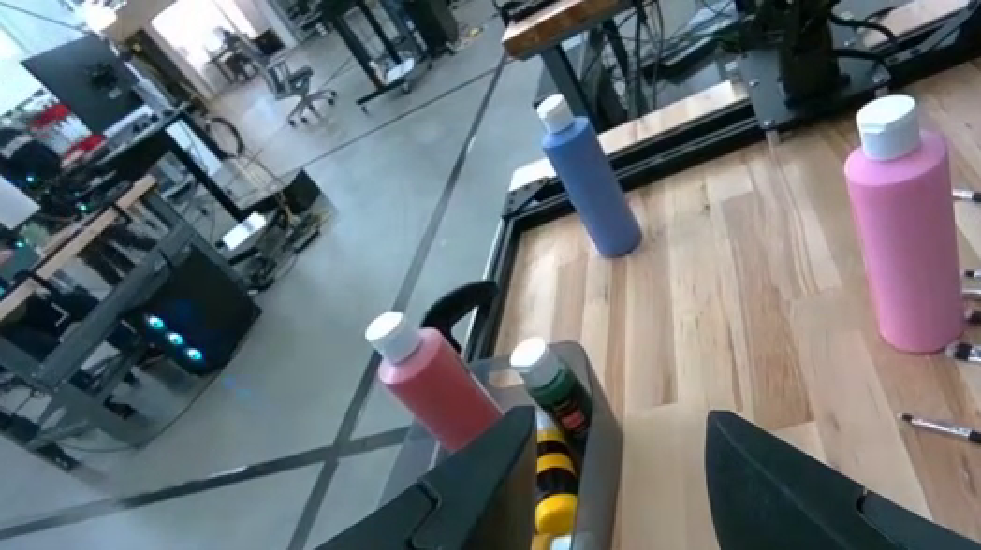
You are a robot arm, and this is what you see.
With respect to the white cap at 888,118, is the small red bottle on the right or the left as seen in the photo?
left
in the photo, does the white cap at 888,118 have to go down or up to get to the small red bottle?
down
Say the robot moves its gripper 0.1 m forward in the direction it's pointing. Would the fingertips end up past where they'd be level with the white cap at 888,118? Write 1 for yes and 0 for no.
0
